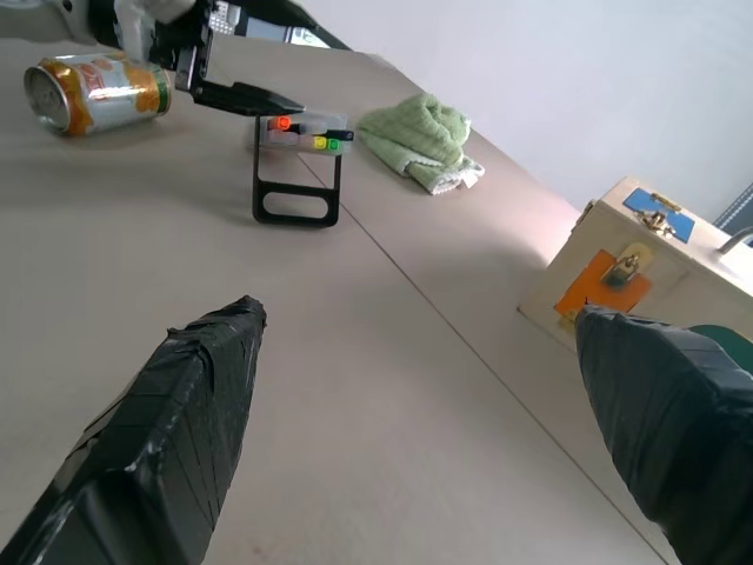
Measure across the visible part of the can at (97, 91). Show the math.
True size ~ 6.3 cm
Edge pixels: (93, 54), (102, 130)
Apparent size = sqrt((102 - 93)**2 + (130 - 54)**2) = 77 px
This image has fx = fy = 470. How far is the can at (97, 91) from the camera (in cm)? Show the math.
Distance = focal length * true size / apparent size = 470 * 6.3 / 77 = 38.5 cm
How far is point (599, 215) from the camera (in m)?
0.36
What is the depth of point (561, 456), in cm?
31.7
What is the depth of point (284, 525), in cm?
23.1
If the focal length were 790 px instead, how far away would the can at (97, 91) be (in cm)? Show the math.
Distance = focal length * true size / apparent size = 790 * 6.3 / 77 = 64.6 cm
